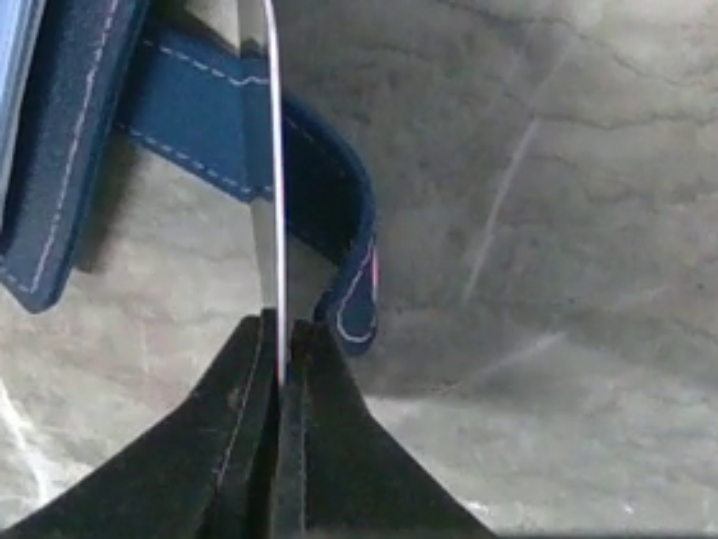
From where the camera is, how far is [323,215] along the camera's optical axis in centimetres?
15.9

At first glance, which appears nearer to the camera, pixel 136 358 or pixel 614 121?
pixel 614 121

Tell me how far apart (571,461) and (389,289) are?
0.036m

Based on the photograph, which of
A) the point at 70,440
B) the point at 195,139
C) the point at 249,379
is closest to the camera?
the point at 249,379

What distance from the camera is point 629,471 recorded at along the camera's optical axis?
6.31 inches

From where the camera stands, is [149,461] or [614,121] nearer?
[149,461]

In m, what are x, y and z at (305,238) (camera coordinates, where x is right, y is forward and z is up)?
(-0.008, 0.160, 0.005)

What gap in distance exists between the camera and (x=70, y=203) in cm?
17.3

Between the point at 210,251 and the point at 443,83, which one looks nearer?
the point at 443,83

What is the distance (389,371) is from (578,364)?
0.104ft

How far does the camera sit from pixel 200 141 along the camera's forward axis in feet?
0.537

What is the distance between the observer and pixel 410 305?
16.5 cm

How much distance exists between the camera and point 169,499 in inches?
3.34

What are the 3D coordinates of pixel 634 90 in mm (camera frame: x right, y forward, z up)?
(33, 131, 21)

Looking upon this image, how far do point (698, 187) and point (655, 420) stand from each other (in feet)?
0.120

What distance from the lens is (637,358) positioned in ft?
0.493

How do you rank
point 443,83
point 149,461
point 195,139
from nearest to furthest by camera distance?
point 149,461 → point 443,83 → point 195,139

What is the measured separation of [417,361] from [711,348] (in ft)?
0.147

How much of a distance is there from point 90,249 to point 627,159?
100 mm

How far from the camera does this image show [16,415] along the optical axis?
23.4 cm

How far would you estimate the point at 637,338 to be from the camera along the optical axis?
149 mm

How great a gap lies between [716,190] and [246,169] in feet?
0.218

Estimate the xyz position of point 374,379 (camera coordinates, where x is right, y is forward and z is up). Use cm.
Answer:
(0.2, 17.6, -1.7)
